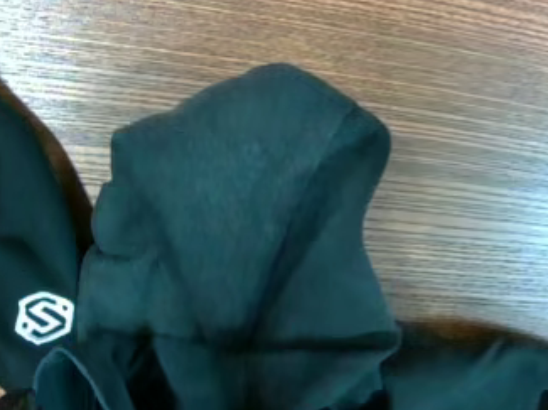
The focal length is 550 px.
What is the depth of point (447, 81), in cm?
20.1
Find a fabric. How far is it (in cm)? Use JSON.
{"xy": [245, 397], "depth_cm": 19.2}
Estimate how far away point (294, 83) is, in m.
0.182
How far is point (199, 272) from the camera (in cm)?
18.0
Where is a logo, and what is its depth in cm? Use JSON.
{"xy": [46, 311], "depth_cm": 17.2}
